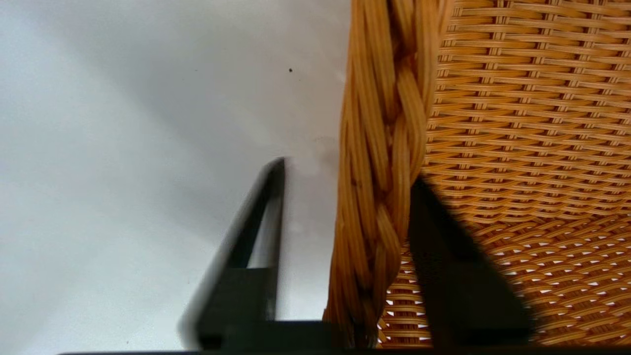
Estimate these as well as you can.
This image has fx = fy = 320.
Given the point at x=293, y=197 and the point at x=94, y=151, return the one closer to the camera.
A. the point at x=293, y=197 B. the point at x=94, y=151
B.
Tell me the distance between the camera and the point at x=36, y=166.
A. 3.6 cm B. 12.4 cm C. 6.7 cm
B.
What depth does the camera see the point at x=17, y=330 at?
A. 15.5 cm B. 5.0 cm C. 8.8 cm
A.
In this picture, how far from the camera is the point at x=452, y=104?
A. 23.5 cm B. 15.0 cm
B.
